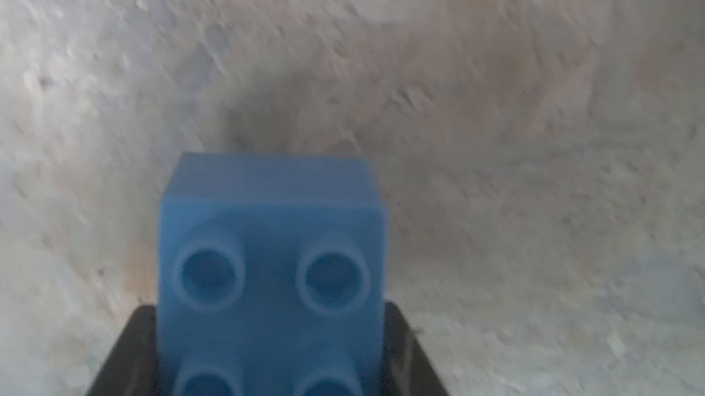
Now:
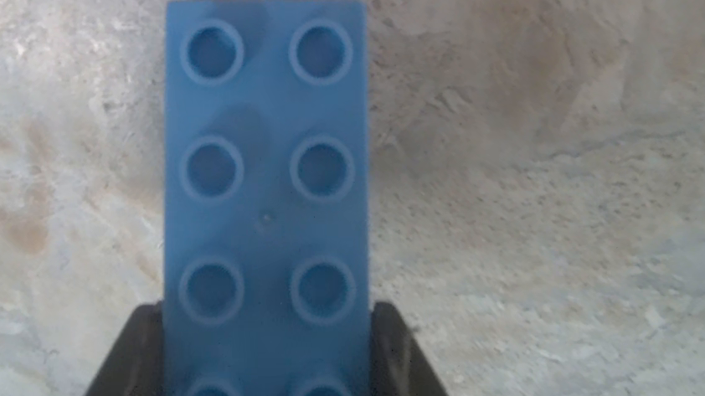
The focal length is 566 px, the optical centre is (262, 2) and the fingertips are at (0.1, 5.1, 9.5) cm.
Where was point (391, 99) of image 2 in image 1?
[351, 91]
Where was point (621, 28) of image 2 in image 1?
[590, 28]
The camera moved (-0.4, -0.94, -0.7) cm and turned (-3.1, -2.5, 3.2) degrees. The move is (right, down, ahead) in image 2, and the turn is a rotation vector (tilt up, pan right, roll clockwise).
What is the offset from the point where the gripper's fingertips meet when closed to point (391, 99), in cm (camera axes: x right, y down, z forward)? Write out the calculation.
In image 1: (351, 91)
Lens distortion: small
Corrected for the turn = (351, 91) rotated by (3.1, 2.5, -3.2) degrees = (380, 55)
Disparity in y = 55 - 99 = -44 px
Pixels from centre = 55 - 2 = 53 px
Depth = (focal length · move down - pixels from centre · move ahead) / disparity = (566 · (-0.94) - 53 · (-0.7)) / (-44) = (-532.04 - (-37.1)) / (-44) = -494.94 / (-44) = 11.2 cm
Right of the camera = (x - centre x) · depth / focal length = (391 - 262) · 11.2 / 566 = 2.6 cm
Down from the camera = (y - centre y) · depth / focal length = (99 - 2) · 11.2 / 566 = 1.9 cm
Offset = (right, down, depth) - fingertips = (2.6, 1.9, 11.2) - (0.1, 5.1, 9.5) = (2.5, -3.2, 1.7) cm
Would the fingertips close on that exact spot? no
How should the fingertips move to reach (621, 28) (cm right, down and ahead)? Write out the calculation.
In image 1: (590, 28)
Lens distortion: small
Corrected for the turn = (590, 28) rotated by (3.1, 2.5, -3.2) degrees = (624, -22)
Disparity in y = -22 - 28 = -50 px
Pixels from centre = -22 - 2 = -24 px
Depth = (focal length · move down - pixels from centre · move ahead) / disparity = (566 · (-0.94) - (-24) · (-0.7)) / (-50) = (-532.04 - 16.8) / (-50) = -548.84 / (-50) = 11.0 cm
Right of the camera = (x - centre x) · depth / focal length = (621 - 262) · 11.0 / 566 = 7.0 cm
Down from the camera = (y - centre y) · depth / focal length = (28 - 2) · 11.0 / 566 = 0.5 cm
Offset = (right, down, depth) - fingertips = (7.0, 0.5, 11.0) - (0.1, 5.1, 9.5) = (6.9, -4.6, 1.5) cm
Would the fingertips close on that exact spot? no
